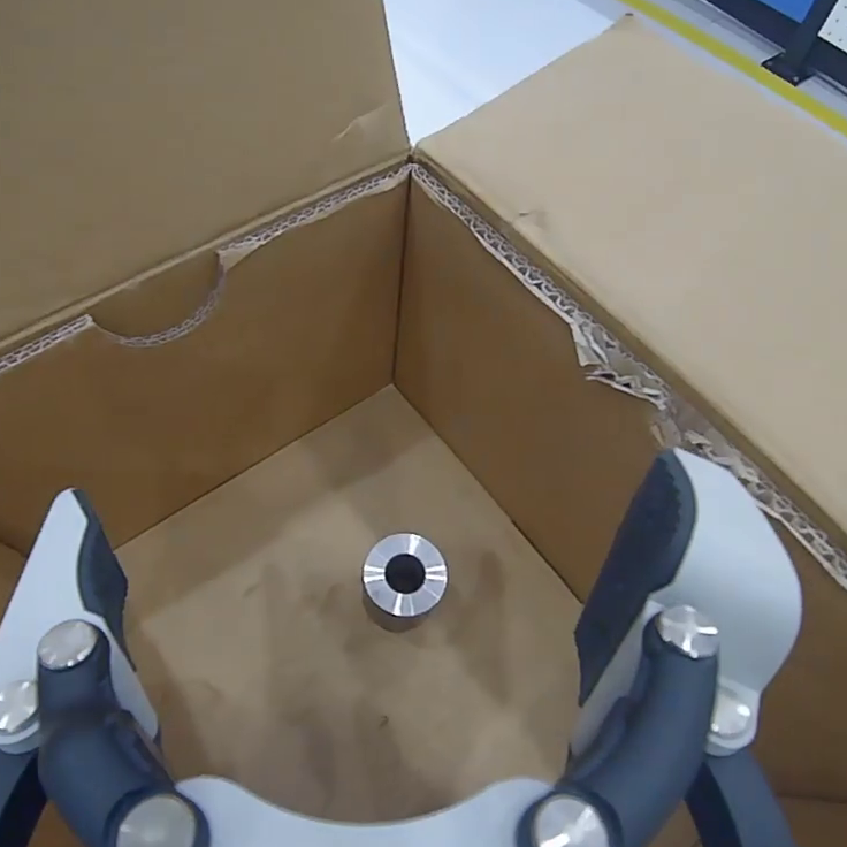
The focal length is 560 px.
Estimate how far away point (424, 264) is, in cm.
25.4
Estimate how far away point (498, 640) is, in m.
0.28
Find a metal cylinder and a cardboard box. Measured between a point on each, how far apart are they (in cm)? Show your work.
Metal cylinder: pixel (403, 574), depth ≈ 25.8 cm
Cardboard box: pixel (51, 178), depth ≈ 16.3 cm
Gap in the image plane ≈ 17.9 cm
Depth gap = 25.8 − 16.3 = 9.5 cm
Total distance = √(gap in the image plane² + depth gap²) = √(17.9² + 9.5²) = 20.3 cm
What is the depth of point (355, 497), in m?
0.32
